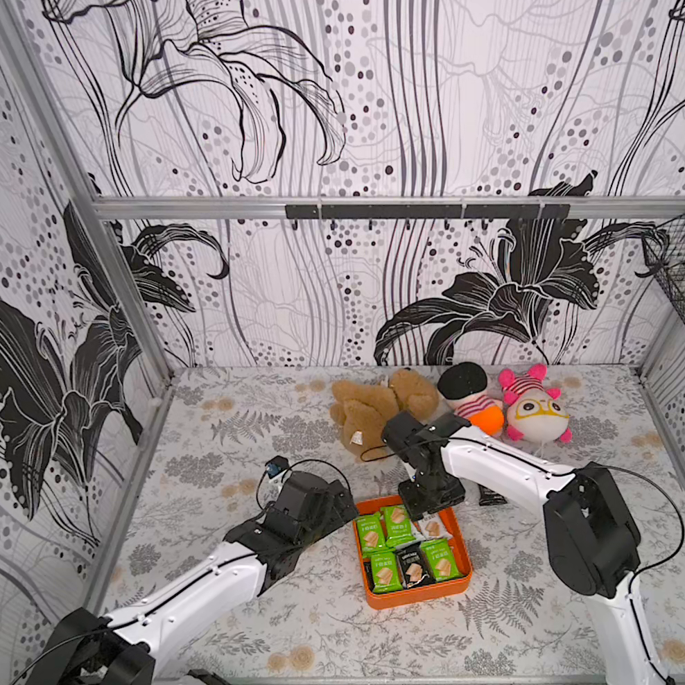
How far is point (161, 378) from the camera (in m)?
1.258
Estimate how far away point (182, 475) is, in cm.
105.8
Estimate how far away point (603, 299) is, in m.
1.131
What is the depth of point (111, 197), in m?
0.931
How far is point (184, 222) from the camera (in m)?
0.981
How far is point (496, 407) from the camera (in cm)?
110.5
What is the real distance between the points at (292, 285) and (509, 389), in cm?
53.3
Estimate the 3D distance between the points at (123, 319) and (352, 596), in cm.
75.8
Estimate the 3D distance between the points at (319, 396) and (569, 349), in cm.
61.5
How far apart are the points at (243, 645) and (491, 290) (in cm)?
85.3
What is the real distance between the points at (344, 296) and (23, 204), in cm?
58.4
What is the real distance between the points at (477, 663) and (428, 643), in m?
0.082
